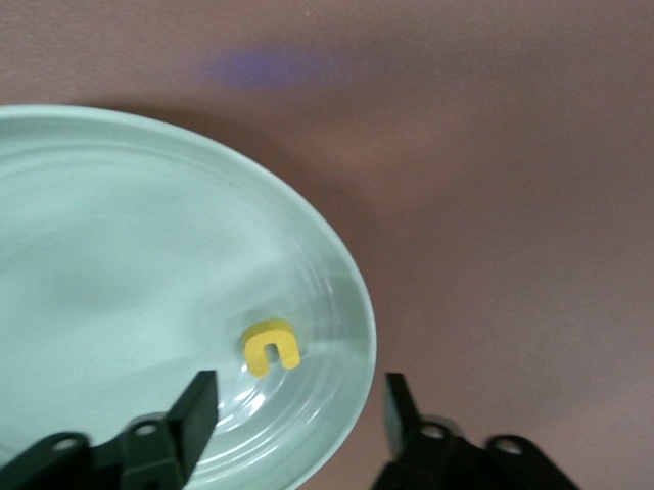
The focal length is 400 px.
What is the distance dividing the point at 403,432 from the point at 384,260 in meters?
0.076

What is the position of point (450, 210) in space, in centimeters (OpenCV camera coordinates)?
(5.2, -1.6, 17.2)

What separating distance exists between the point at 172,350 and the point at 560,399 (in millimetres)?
228

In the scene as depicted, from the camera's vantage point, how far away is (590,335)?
0.222m

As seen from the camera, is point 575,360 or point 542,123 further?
point 575,360

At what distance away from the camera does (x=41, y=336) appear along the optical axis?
0.512 ft

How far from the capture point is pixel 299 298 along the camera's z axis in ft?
0.551

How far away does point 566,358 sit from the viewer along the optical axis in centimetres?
22.7

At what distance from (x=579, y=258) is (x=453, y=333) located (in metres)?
0.073

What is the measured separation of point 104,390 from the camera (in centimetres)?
17.2

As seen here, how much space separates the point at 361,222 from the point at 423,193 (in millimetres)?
29

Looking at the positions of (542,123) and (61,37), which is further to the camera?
(542,123)

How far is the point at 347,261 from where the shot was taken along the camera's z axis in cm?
14.3

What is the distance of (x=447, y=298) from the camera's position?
0.192m

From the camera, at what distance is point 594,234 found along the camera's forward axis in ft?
0.631

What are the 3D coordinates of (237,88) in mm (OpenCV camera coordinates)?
(-32, -55, 136)

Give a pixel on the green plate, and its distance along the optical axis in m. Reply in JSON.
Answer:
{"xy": [103, 255], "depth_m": 0.148}

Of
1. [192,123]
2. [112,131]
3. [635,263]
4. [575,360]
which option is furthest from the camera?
[575,360]
